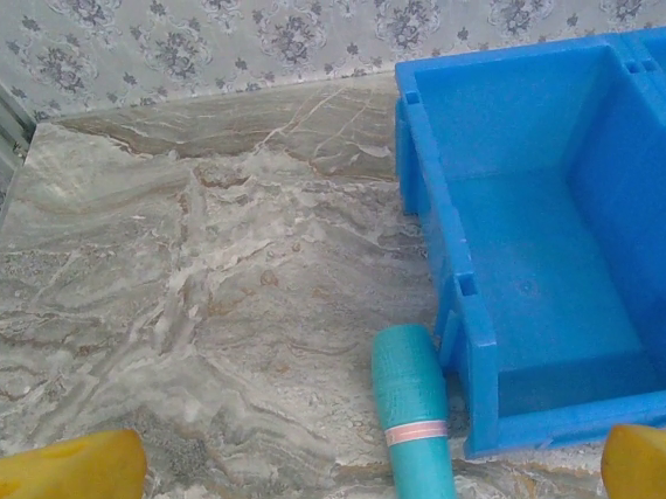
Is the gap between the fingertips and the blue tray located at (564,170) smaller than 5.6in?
no

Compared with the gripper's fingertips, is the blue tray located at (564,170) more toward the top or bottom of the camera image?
top

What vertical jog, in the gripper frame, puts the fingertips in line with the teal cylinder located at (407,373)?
3.6in down

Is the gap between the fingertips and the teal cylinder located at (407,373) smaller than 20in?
yes

